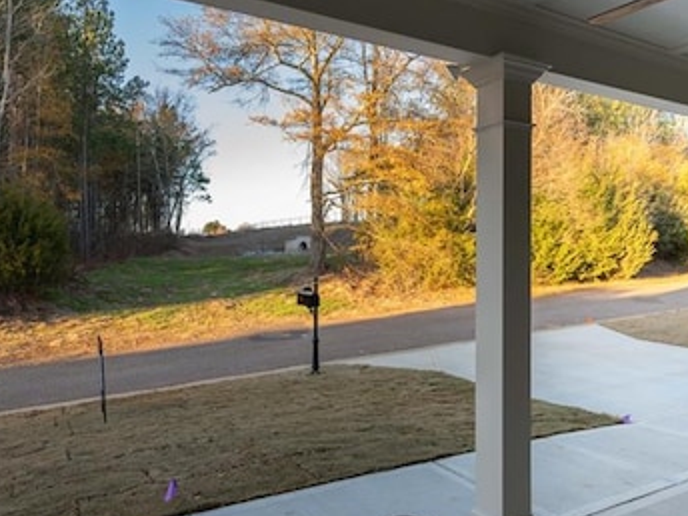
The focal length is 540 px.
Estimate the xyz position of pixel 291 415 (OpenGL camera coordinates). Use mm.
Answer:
(-478, -1450, -4905)

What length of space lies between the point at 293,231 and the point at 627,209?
351 inches

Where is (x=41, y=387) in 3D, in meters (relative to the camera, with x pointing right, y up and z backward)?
(-3.57, -1.55, -6.46)

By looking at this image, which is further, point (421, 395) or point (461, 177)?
point (461, 177)

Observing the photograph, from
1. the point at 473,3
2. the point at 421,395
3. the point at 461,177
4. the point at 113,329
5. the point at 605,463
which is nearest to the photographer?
the point at 473,3

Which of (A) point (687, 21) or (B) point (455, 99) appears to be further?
(B) point (455, 99)

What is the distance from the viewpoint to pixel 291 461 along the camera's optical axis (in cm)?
373

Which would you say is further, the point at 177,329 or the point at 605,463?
the point at 177,329

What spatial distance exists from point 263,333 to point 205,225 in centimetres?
734

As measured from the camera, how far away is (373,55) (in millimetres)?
10831

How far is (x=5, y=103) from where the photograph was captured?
10.6 metres

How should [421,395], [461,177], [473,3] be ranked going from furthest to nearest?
[461,177] > [421,395] > [473,3]

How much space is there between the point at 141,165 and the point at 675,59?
1310 cm

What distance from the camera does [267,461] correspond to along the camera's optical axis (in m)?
3.75

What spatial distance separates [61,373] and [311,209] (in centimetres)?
613

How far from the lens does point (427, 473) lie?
3499mm

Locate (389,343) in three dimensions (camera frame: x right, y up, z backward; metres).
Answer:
(0.73, -1.37, -8.54)

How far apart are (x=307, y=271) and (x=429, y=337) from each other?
15.5 ft

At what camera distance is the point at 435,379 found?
6172mm

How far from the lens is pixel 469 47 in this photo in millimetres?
2244

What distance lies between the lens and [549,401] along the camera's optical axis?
17.5ft

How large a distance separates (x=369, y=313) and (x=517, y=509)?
8.69m

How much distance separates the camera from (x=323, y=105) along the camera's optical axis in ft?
36.6
